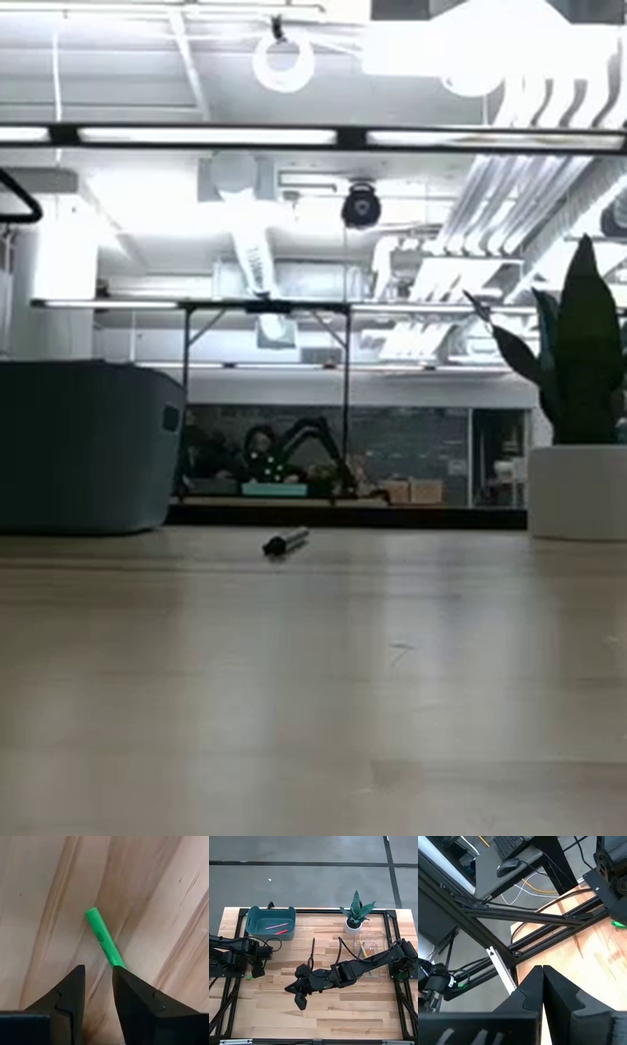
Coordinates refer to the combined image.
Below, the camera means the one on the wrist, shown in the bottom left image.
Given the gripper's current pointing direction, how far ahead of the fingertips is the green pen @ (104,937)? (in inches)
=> 1.3 inches.
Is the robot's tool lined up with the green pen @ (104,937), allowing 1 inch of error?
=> Yep.
